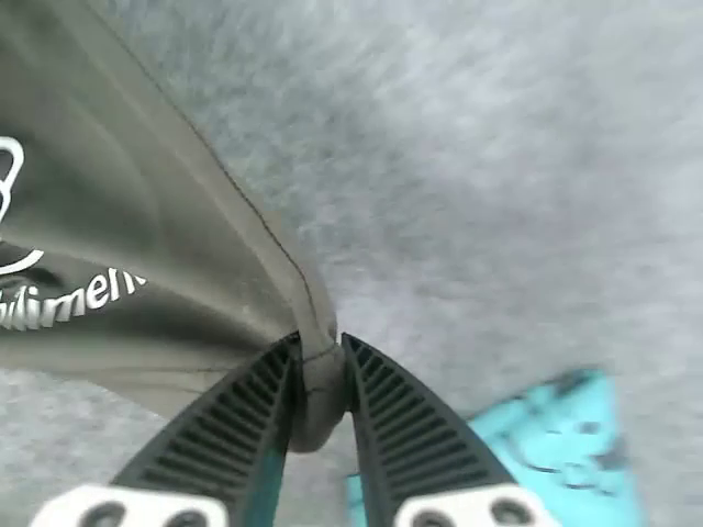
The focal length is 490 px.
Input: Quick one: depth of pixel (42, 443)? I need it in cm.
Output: About 24.9 cm
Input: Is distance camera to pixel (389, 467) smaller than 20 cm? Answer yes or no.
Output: Yes
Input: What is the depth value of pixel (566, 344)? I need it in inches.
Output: About 11.9 in
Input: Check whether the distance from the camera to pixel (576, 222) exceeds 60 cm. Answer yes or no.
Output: No
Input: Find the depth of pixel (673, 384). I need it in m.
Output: About 0.325 m
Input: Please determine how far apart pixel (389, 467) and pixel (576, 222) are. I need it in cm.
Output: About 24.0 cm
